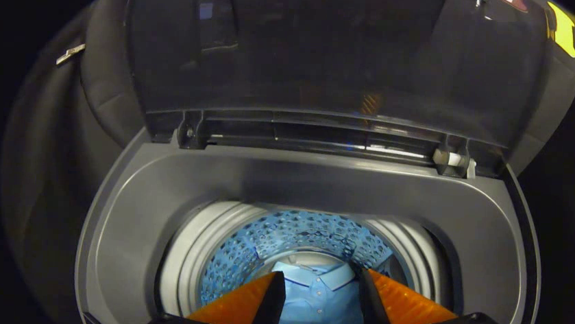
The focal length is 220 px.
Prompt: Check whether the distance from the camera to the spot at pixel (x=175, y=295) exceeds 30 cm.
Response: nope

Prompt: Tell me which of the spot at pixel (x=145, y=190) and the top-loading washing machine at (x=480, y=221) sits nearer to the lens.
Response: top-loading washing machine at (x=480, y=221)

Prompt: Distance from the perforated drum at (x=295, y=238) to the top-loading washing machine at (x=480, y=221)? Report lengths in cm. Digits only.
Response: 16.6

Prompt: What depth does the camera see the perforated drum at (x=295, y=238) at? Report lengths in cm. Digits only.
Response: 19.1

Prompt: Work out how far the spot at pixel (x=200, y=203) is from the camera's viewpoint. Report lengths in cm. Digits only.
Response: 21.0

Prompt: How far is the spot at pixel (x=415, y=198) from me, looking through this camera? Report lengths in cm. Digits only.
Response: 15.4

